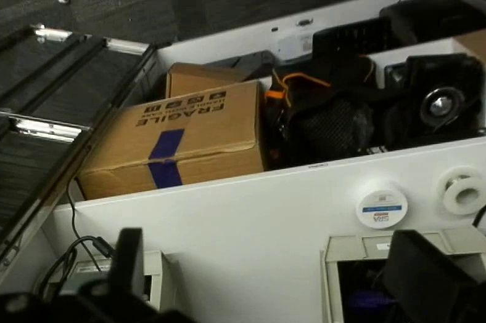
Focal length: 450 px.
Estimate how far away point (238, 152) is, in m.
0.750
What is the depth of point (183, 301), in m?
0.821
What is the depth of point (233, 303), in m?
0.803
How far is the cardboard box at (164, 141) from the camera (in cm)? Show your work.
True size ≈ 32.7 cm
Endpoints: (91, 153), (258, 126)
Size in the image = sqrt((258 - 91)^2 + (153 - 126)^2) = 169 px
Distance from the camera = focal length * true size / size in the image = 450 * 32.7 / 169 = 87.1 cm
